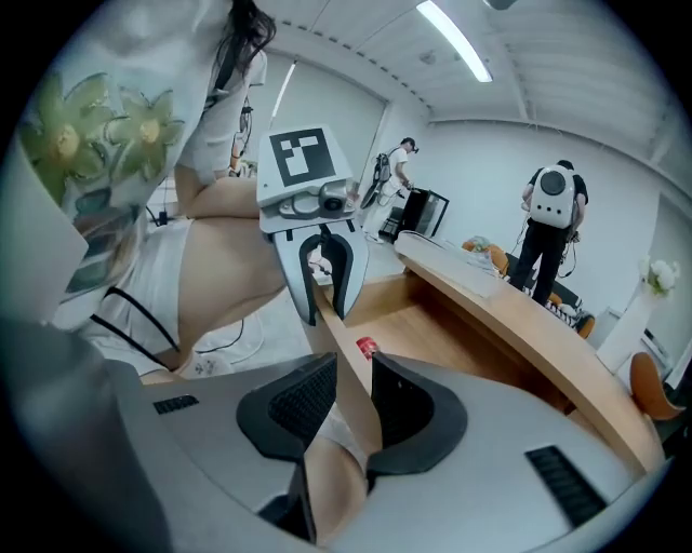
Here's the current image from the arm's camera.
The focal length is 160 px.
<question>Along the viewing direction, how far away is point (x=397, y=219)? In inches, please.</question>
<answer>118.4 in</answer>
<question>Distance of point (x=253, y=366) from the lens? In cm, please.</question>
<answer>44.4 cm</answer>
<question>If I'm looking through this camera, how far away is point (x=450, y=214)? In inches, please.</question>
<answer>94.4 in</answer>
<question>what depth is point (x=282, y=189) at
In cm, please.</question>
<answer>13.8 cm</answer>
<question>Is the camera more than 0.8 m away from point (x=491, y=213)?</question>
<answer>Yep</answer>
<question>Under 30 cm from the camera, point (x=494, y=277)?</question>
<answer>Yep</answer>
